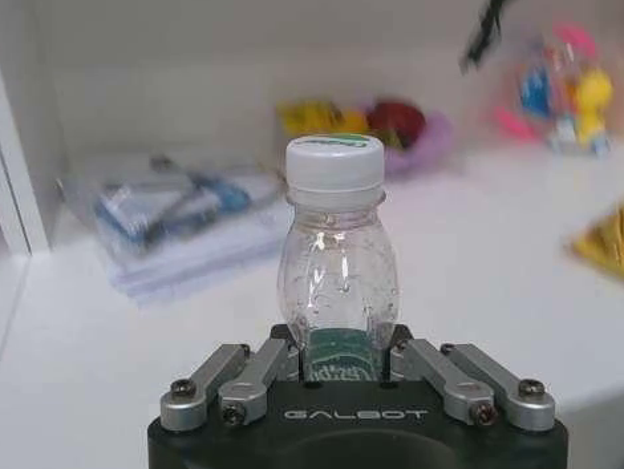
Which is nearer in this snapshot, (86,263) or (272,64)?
(86,263)

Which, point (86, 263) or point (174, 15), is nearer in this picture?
point (86, 263)

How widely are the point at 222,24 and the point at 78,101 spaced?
0.22 m

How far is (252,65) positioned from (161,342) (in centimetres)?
46.8

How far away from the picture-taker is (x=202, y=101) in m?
0.71

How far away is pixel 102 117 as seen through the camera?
0.68 m

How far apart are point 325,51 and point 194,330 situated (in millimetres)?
510

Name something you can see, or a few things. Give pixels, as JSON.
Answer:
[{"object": "yellow triangular packet", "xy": [616, 242]}, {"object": "small clear bottle", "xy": [337, 273]}]

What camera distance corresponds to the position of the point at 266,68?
28.77 inches

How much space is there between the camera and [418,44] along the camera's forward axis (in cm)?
80.0

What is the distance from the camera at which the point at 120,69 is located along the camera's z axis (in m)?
0.69

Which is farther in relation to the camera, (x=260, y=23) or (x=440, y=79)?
(x=440, y=79)

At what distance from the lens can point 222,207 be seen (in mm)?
519

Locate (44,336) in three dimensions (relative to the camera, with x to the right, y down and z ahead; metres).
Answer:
(-0.201, 0.077, 0.391)

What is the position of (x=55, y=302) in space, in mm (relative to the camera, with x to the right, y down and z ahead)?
(-210, 55, 424)

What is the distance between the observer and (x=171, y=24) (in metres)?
0.68

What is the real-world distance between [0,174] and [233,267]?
0.762 ft

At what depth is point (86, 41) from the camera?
2.181 ft
